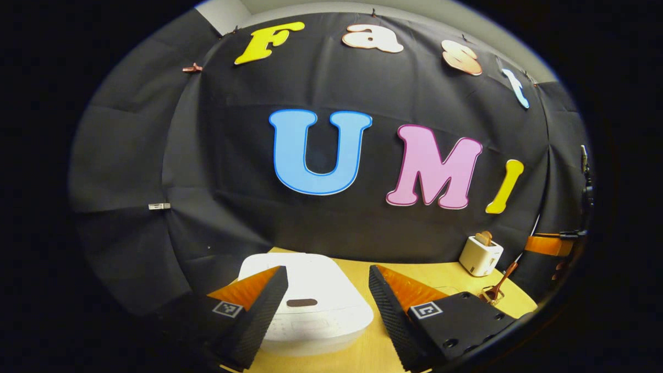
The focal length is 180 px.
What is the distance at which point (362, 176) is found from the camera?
1.840 ft

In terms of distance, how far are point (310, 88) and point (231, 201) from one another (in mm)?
580

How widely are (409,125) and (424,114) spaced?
8.0 centimetres

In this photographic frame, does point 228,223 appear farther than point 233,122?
Yes

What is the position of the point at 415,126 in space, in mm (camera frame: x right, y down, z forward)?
(270, -221, 492)

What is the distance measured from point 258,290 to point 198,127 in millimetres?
783

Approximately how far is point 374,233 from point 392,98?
0.550 m

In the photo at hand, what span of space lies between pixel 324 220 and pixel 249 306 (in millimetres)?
565

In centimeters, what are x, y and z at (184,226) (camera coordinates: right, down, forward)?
(-62.7, 19.2, 53.9)

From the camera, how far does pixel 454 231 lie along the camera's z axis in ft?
1.907

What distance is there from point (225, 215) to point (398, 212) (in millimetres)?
708

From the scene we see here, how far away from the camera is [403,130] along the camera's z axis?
501 mm

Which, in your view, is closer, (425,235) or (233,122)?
(233,122)

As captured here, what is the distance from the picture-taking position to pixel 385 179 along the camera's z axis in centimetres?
55.5

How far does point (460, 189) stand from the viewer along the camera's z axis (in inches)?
20.36

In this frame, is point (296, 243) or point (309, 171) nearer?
point (309, 171)

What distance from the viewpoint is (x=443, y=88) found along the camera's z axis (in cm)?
44.5

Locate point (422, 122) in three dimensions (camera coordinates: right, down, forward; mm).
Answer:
(300, -239, 487)

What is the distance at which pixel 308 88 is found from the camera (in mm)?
508

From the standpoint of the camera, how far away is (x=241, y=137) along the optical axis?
0.565 meters

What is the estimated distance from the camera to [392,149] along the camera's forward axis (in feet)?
1.725
